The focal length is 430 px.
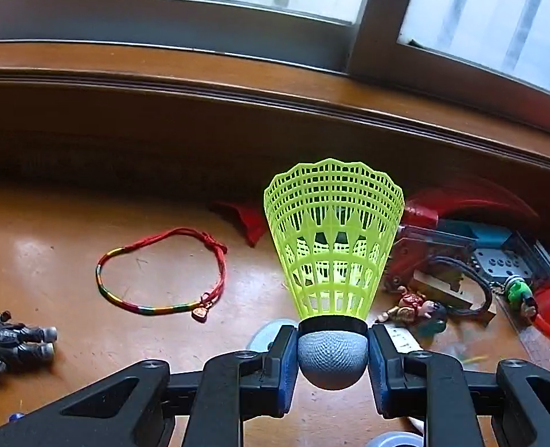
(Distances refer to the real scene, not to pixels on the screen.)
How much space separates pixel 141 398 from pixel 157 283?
8.22 inches

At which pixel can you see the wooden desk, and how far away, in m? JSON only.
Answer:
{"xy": [38, 254], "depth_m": 0.285}

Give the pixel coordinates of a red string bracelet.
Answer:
[162, 271]

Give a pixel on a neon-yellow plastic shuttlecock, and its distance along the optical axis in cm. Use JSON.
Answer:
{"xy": [334, 242], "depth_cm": 15.2}

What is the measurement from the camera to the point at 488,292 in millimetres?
314

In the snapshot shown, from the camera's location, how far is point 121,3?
0.405m

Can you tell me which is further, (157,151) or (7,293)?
(157,151)

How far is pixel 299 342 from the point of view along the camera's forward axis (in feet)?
0.440

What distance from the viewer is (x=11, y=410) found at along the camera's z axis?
188 mm

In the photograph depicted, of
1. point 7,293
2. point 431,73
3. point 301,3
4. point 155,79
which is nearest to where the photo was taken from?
point 7,293

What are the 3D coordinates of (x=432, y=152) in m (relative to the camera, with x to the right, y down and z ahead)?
(0.138, -0.064, 0.360)

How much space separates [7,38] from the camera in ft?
1.329

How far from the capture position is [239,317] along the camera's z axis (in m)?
0.275

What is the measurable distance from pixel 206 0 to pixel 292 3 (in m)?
0.142

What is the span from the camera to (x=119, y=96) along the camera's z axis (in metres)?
0.327

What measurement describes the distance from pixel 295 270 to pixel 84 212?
0.245m

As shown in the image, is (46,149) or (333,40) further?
(333,40)

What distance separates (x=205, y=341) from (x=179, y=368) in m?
0.025

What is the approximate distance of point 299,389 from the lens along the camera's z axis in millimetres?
237

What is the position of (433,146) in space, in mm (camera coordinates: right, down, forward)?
(139, -69, 357)
